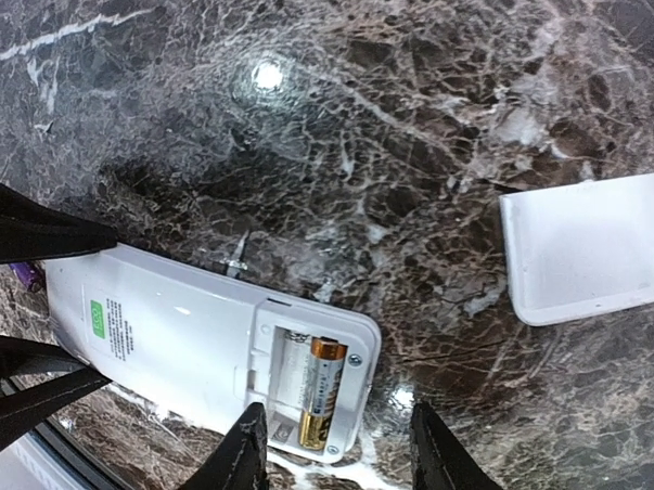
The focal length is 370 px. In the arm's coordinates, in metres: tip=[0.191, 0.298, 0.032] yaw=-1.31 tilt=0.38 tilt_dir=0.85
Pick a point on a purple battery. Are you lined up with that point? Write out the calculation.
Purple battery: at (27, 273)
Spot straight below the gripper: (345, 401)
Offset right in the picture ≈ -0.165 m
Offset up in the picture ≈ 0.024 m
Picture right, in the arm's axes = (cos(yaw), sin(yaw)) = (cos(-1.31), sin(-1.31)) = (0.258, -0.966)
Picture up, in the arm's axes = (-sin(yaw), cos(yaw)) = (0.966, 0.258)
Move = offset right × picture right + offset up × picture up = -0.165 × (0.258, -0.966) + 0.024 × (0.966, 0.258) = (-0.019, 0.166) m
Target = tip + move = (0.191, 0.298) + (-0.019, 0.166) = (0.172, 0.464) m
Length of the move = √((-0.019)² + 0.166²) = 0.167 m
Lined up (within 0.02 m)? 0.167 ≥ 0.02, so no
